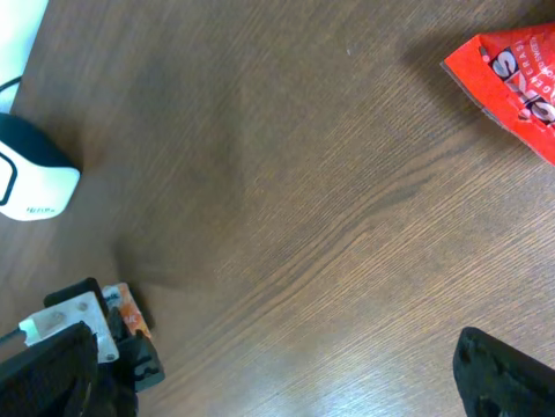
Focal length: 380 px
Where does the red snack bag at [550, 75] sit laterally compared with the fingertips (centimeters)? Round it.
right 15 cm
What vertical jog, in the gripper's frame, puts the fingertips in line with the red snack bag (centimeters)? Round it.
up 5 cm
How far is it, along the gripper's heading, from the fingertips to the red snack bag (centimeters)? Round it.
15 cm
